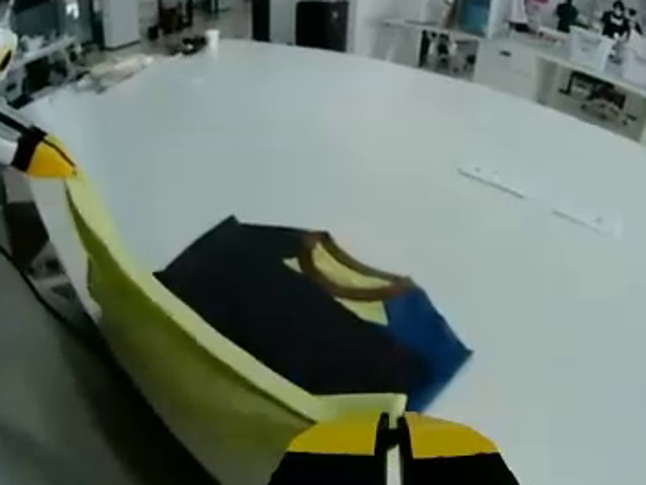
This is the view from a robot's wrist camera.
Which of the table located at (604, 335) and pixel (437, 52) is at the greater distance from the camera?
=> Pixel (437, 52).
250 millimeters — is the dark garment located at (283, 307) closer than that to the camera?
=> No.
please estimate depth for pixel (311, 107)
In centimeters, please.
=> 87.8 centimeters.
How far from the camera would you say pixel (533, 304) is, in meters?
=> 0.387 meters.
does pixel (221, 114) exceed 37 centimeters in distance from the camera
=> Yes.
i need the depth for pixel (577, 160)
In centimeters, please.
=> 68.7 centimeters.
